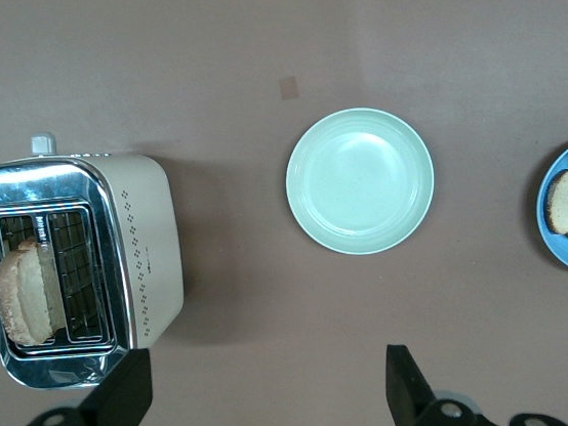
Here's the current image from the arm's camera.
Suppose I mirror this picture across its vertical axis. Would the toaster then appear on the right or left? right
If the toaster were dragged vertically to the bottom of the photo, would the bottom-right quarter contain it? no
